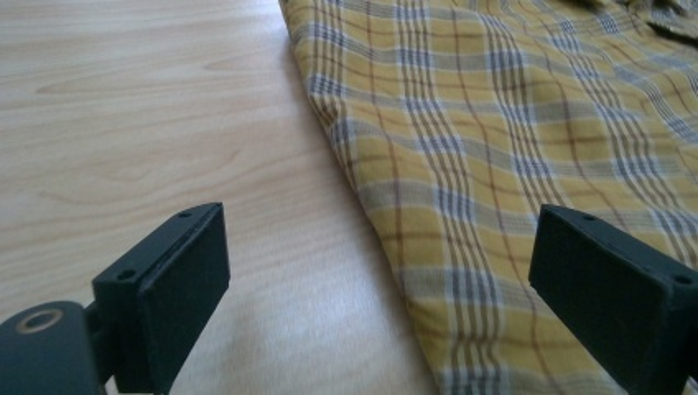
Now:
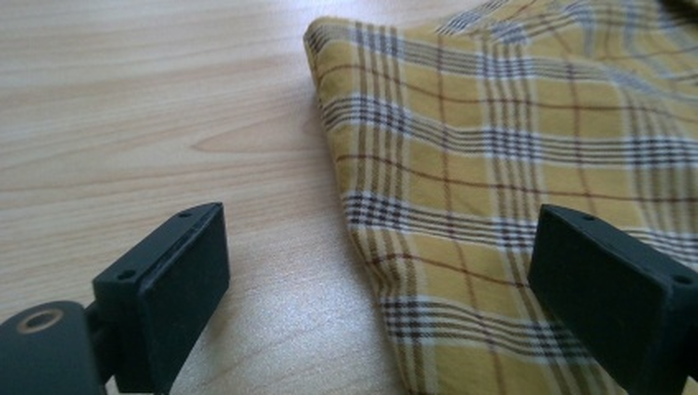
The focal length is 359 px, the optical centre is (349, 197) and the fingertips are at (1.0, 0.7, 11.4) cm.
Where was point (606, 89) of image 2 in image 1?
[475, 25]
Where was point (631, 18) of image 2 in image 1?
out of view
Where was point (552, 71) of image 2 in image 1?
[441, 15]
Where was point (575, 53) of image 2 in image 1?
[460, 6]
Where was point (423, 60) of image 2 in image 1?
[357, 8]
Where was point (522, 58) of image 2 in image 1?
[423, 7]
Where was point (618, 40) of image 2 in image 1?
[496, 3]
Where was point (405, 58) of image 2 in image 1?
[345, 6]
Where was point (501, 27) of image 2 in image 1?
out of view
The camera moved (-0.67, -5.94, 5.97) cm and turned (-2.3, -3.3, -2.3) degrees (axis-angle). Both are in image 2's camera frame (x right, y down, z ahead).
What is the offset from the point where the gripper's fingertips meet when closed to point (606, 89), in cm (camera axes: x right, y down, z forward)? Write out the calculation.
Match in image 1: (475, 25)
Lens distortion: small
Without the rotation = (475, 25) rotated by (2.3, 3.3, 2.3) degrees = (509, 9)
Disparity in x = 509 − 606 = -97 px
Pixels from centre = 509 − 349 = 160 px
Depth = (focal length × move right − pixels from centre × move ahead) ÷ disparity = (359 × (-0.67) − 160 × 5.97) ÷ (-97) = (-240.53 − 955.2) ÷ (-97) = -1195.73 ÷ (-97) = 12.3 cm
Right of the camera = (x − centre x) × depth ÷ focal length = (606 − 349) × 12.3 ÷ 359 = 8.8 cm
Down from the camera = (y − centre y) × depth ÷ focal length = (89 − 197) × 12.3 ÷ 359 = -3.7 cm
From the fingertips = (right, down, depth) − fingertips = (8.8, -3.7, 12.3) − (1.0, 0.7, 11.4) = (7.8, -4.4, 0.9) cm
Between the fingers? no
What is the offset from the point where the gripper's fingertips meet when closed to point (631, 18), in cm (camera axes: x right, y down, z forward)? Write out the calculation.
Match in image 1: out of view, so can't triangulate
Depth ≈ 16.2 cm
Right of the camera ≈ 12.9 cm
Down from the camera ≈ -8.2 cm
From the fingertips = (right, down, depth) − fingertips = (12.9, -8.2, 16.2) − (1.0, 0.7, 11.4) = (11.9, -8.9, 4.8) cm
Between the fingers? no
